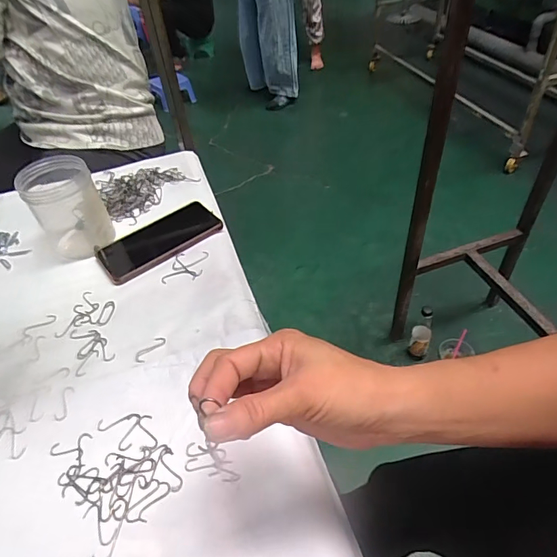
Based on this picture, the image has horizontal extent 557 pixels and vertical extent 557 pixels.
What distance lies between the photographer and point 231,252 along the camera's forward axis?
23.13 inches

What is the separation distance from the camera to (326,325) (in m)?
1.520

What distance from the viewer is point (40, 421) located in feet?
1.401

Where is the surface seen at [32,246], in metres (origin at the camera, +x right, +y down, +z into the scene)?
(-0.364, -0.047, 0.628)

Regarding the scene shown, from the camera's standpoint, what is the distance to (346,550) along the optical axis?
327 millimetres

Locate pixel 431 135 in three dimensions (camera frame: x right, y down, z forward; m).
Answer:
(0.313, -0.294, 0.850)

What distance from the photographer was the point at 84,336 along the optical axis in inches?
19.57

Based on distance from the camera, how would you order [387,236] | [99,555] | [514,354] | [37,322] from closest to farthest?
[514,354]
[99,555]
[37,322]
[387,236]

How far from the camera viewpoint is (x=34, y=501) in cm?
37.4

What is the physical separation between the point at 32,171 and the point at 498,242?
3.758 ft

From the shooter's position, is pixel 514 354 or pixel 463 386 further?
pixel 514 354

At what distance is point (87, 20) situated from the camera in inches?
32.75

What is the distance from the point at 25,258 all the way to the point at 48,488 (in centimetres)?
35.6

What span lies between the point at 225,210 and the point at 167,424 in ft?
5.176

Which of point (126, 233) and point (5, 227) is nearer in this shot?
point (126, 233)

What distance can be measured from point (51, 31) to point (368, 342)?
3.751 feet

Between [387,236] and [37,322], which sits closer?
[37,322]

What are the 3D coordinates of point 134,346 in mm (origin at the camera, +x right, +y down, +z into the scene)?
(-163, 77, 480)

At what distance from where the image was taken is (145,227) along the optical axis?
631 millimetres

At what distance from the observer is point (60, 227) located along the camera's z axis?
64.3cm

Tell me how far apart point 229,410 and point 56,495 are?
0.847 feet

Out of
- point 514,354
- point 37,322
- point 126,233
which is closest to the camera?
point 514,354

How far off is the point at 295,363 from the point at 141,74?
2.971 ft
